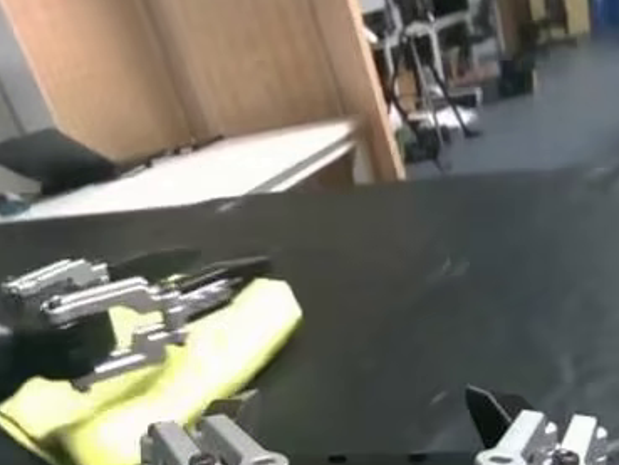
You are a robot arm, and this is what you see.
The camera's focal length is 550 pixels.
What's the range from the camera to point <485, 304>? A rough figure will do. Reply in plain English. Point <485, 304> is at a depth of 39 centimeters.
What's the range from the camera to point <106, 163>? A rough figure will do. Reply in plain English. Point <106, 163> is at a depth of 164 centimeters.
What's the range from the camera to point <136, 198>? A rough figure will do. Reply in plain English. Point <136, 198> is at a depth of 122 centimeters.
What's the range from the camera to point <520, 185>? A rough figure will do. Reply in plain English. Point <520, 185> is at a depth of 58 centimeters.
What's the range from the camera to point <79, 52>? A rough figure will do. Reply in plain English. Point <79, 52> is at a depth of 217 centimeters.
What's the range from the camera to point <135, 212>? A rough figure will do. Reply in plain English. Point <135, 212> is at a depth of 109 centimeters.
